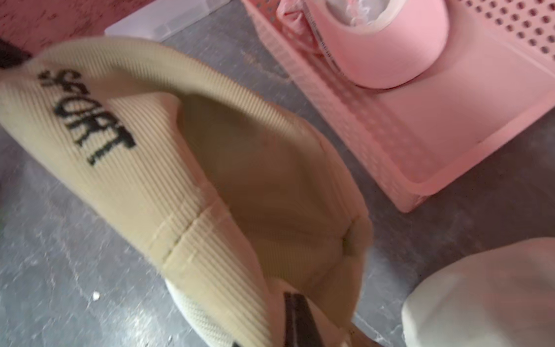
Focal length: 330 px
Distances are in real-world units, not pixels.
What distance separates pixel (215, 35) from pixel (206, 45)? The distance is about 2.2 centimeters.
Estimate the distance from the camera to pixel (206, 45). Maybe 51.1 centimeters.
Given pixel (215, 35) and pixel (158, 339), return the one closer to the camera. Pixel (158, 339) sits closer.
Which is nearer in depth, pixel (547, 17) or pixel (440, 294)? Pixel (440, 294), it seems.
